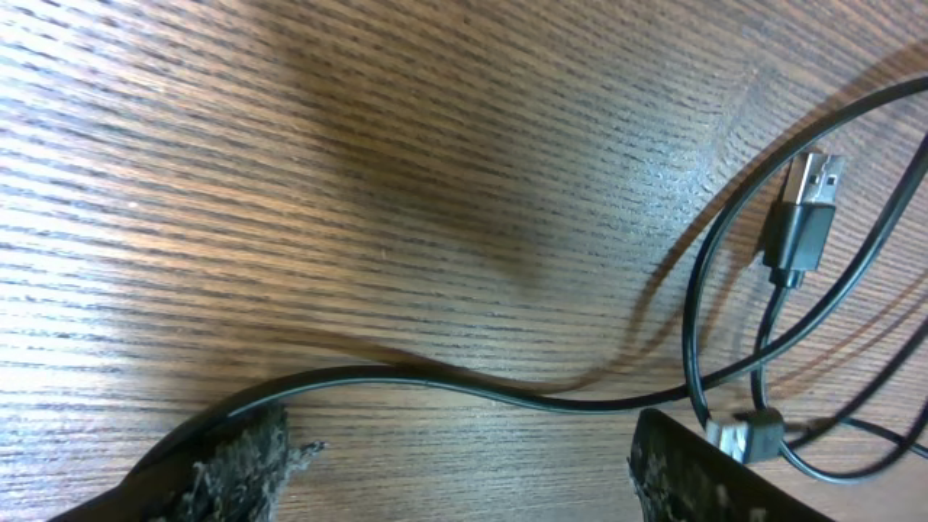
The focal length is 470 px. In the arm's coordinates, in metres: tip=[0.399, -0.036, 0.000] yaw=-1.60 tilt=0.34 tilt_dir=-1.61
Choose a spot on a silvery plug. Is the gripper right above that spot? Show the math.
Silvery plug: pixel (743, 434)
Spot straight below the gripper: (440, 384)
Gap right in the image ≈ 0.109 m
Gap up in the image ≈ -0.051 m
Image right, in the arm's axes = (cos(yaw), sin(yaw)) = (cos(-1.60), sin(-1.60)) = (-0.029, -1.000)
Image up, in the arm's axes = (-sin(yaw), cos(yaw)) = (1.000, -0.029)
Move = gap right × image right + gap up × image up = 0.109 × (-0.029, -1.000) + (-0.051) × (1.000, -0.029) = (-0.054, -0.108) m
New position = tip + move = (0.399, -0.036) + (-0.054, -0.108) = (0.345, -0.144) m
Length of the move = √((-0.054)² + (-0.108)²) = 0.121 m
Lined up (within 0.02 m)? 0.121 ≥ 0.02, so no
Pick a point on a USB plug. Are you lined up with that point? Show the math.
USB plug: pixel (805, 210)
Spot straight below the gripper: (440, 384)
Gap right in the image ≈ 0.098 m
Gap up in the image ≈ 0.032 m
Image right, in the arm's axes = (cos(yaw), sin(yaw)) = (cos(-1.60), sin(-1.60)) = (-0.029, -1.000)
Image up, in the arm's axes = (-sin(yaw), cos(yaw)) = (1.000, -0.029)
Move = gap right × image right + gap up × image up = 0.098 × (-0.029, -1.000) + 0.032 × (1.000, -0.029) = (0.029, -0.099) m
New position = tip + move = (0.399, -0.036) + (0.029, -0.099) = (0.428, -0.135) m
Length of the move = √(0.029² + (-0.099)²) = 0.103 m
Lined up (within 0.02 m)? 0.103 ≥ 0.02, so no
